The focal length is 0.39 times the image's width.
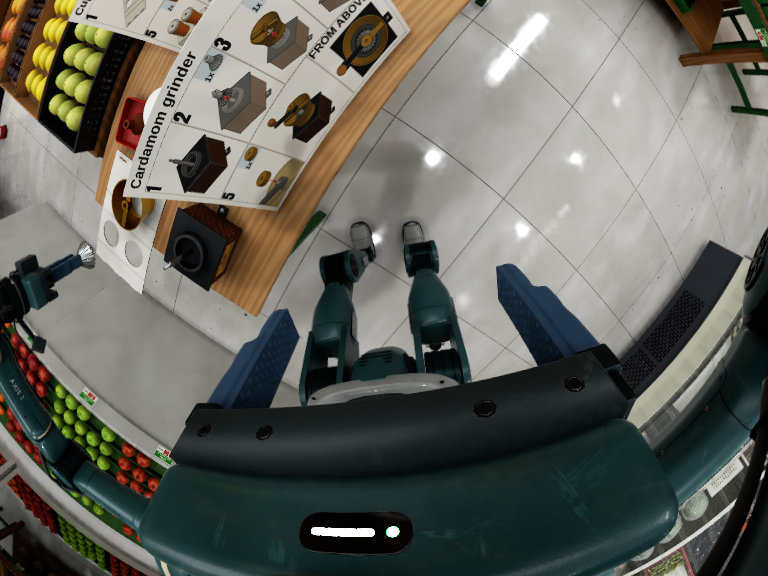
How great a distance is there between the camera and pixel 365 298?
149.7cm

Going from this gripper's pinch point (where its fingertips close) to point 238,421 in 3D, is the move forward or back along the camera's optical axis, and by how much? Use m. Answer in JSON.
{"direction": "back", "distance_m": 0.087}

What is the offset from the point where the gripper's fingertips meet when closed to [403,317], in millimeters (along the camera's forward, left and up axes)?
(1387, -98, -145)

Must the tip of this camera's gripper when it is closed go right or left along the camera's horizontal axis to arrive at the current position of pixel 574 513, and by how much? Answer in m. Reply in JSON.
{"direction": "right", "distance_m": 0.025}

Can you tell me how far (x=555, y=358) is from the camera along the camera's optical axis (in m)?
0.083

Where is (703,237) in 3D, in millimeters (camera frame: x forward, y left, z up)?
(1220, -2316, 366)

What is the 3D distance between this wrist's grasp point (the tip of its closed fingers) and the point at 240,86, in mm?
348

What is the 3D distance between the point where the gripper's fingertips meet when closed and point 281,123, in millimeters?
378

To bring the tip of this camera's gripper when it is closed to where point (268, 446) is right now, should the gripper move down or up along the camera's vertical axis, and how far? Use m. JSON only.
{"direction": "down", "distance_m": 0.027}

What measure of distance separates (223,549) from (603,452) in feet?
0.227

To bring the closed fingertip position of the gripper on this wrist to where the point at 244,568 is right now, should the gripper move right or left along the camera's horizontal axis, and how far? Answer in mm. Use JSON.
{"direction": "left", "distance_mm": 28}

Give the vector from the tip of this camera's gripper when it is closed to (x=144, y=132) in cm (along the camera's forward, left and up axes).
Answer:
(7.7, 28.1, 18.8)

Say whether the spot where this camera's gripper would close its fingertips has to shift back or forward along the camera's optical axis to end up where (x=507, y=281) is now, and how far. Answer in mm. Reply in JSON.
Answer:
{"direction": "back", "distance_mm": 27}

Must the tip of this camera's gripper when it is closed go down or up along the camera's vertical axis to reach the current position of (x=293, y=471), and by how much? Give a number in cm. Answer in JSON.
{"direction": "down", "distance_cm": 2.9}

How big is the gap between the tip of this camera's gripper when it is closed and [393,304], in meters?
1.358

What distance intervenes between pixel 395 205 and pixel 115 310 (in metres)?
1.740

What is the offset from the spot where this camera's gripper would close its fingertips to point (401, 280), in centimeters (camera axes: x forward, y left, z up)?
(129.6, -8.2, 4.5)

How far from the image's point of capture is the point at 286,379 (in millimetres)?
1771

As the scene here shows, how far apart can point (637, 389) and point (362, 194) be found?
2076 millimetres

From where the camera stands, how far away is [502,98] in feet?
3.440
